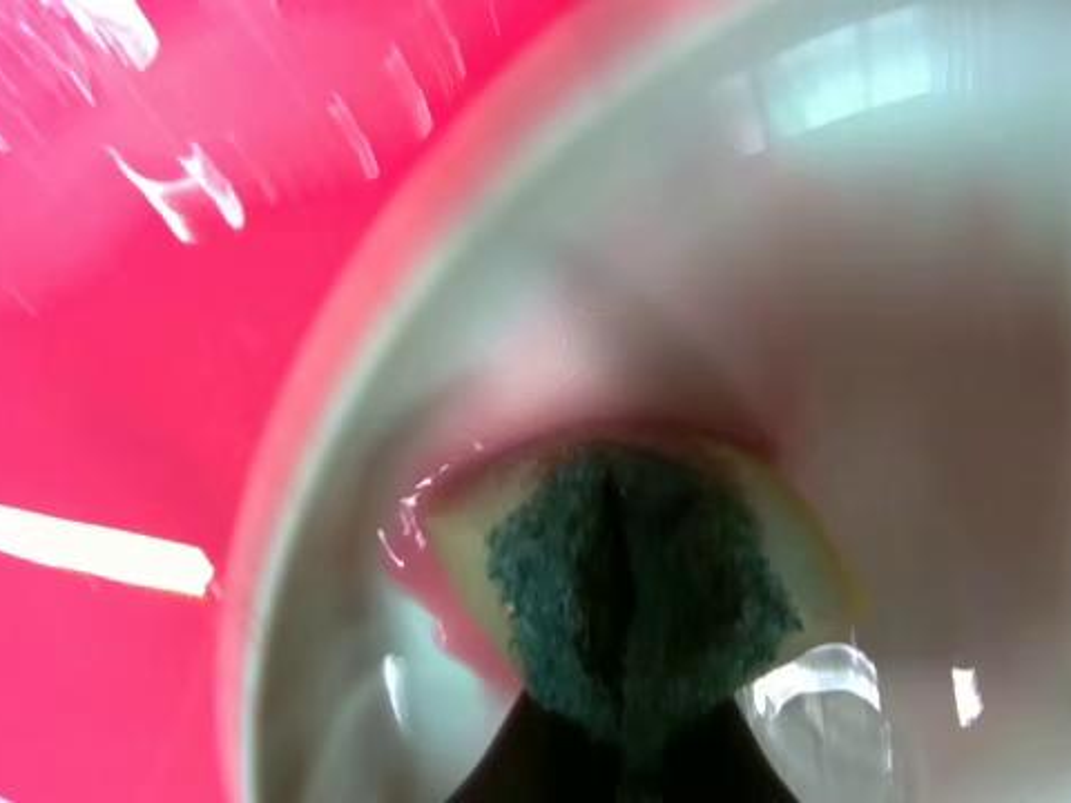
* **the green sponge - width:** 3.1 cm.
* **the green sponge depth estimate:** 7.5 cm.
